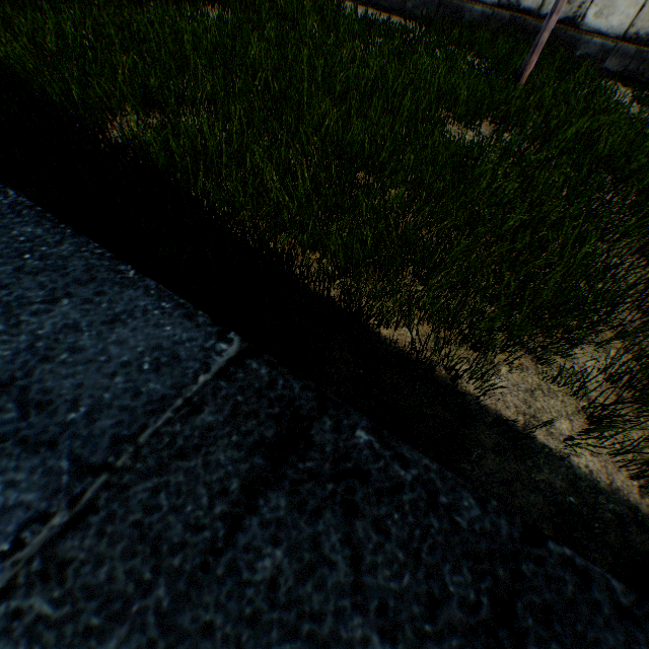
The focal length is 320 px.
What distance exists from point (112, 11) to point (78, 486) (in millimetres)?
10882

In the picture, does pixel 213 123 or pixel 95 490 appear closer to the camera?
pixel 95 490

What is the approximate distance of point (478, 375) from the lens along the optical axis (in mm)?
3064

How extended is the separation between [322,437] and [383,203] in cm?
302

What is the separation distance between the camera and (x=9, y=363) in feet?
7.03

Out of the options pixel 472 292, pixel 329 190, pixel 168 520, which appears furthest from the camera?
pixel 329 190

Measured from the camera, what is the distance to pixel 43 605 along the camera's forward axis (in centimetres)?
150

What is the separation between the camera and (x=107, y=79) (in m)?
5.76

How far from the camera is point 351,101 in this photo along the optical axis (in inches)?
241

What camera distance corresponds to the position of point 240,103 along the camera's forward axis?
569 centimetres

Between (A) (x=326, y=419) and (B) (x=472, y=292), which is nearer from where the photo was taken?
(A) (x=326, y=419)

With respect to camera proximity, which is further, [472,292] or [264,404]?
[472,292]

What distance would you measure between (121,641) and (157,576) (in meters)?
0.25

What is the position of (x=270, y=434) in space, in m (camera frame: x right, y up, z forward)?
(-0.34, -0.70, 2.06)

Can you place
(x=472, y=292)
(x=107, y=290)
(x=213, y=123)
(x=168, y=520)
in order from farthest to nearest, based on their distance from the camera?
(x=213, y=123) > (x=472, y=292) > (x=107, y=290) > (x=168, y=520)

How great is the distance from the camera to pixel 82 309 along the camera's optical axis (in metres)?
2.44

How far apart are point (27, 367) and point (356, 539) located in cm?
234

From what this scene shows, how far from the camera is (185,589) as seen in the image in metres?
1.58

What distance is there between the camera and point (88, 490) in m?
1.78

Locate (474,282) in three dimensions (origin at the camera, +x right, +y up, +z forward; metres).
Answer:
(1.74, 0.49, 3.79)

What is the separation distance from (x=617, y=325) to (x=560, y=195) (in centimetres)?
283

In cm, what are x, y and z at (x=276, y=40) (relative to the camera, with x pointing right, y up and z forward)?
(-113, 670, 764)

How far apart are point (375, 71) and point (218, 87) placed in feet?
12.2
